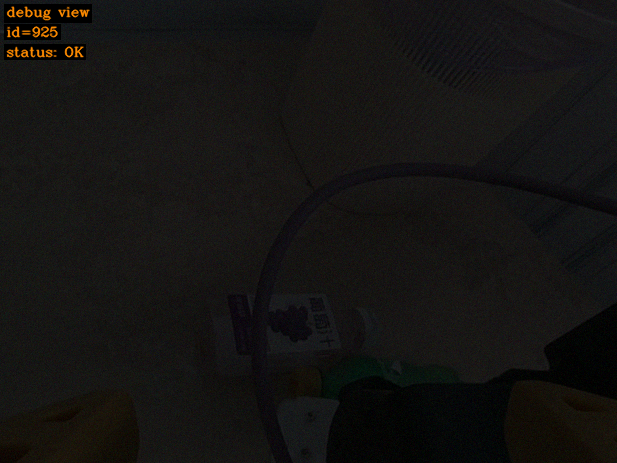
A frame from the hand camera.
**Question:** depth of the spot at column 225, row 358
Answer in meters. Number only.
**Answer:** 0.373

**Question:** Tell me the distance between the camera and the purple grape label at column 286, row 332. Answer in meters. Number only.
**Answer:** 0.404

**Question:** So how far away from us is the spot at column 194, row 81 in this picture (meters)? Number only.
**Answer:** 0.615

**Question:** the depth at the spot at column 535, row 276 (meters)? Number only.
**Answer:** 0.682

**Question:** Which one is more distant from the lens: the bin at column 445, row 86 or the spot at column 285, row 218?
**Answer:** spot at column 285, row 218

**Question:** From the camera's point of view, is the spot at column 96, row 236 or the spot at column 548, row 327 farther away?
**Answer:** spot at column 548, row 327

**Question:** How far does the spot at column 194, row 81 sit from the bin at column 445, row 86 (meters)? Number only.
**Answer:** 0.324

